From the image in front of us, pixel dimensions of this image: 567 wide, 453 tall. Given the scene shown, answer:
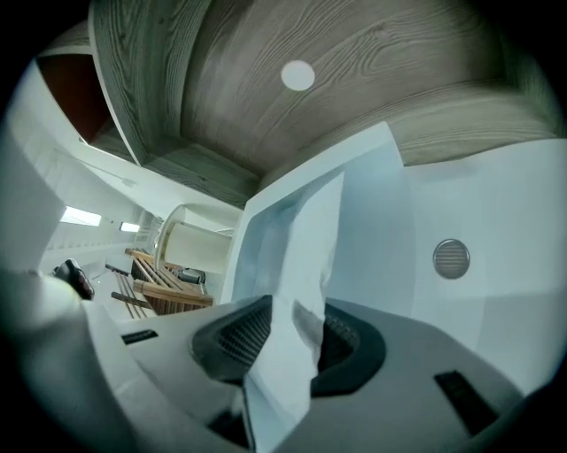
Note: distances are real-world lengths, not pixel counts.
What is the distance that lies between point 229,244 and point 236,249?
0.87 m

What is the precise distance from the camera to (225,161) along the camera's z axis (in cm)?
36.7

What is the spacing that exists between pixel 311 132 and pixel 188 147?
1.107 feet

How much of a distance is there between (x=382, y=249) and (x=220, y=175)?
1.367ft

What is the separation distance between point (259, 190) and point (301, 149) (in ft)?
0.60

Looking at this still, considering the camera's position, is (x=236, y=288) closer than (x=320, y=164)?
No

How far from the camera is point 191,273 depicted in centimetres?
272.4

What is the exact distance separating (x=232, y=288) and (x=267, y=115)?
312 mm

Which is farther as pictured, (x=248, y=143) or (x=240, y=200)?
(x=240, y=200)

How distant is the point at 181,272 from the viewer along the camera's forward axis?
8.334ft

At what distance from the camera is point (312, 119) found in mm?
207

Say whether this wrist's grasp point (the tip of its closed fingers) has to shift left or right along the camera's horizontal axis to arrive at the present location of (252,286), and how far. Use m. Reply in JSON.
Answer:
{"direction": "left", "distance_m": 0.042}

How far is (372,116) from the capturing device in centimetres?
15.1

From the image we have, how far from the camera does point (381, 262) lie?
9.7 centimetres

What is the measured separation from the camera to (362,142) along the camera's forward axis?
0.08 metres

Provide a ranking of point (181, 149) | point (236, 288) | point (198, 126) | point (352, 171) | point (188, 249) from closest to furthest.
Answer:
point (352, 171)
point (236, 288)
point (198, 126)
point (181, 149)
point (188, 249)

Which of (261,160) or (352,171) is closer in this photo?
(352,171)

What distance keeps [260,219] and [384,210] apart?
151 mm

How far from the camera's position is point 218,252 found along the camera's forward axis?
0.89m

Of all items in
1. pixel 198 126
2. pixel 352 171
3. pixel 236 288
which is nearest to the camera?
pixel 352 171

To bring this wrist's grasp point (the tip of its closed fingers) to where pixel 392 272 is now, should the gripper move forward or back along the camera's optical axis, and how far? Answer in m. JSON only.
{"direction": "back", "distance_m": 0.019}

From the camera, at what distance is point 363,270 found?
10.7 centimetres

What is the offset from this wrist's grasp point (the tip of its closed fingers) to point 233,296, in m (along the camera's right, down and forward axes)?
(-0.065, 0.044, 0.062)

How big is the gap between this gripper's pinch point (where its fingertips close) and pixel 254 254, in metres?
0.10

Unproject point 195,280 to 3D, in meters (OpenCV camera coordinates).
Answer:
(-2.049, 1.222, 2.617)

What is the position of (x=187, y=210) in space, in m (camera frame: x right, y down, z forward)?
(-1.072, -0.195, 1.278)

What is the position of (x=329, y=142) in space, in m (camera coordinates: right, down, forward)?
(0.083, -0.161, 0.218)
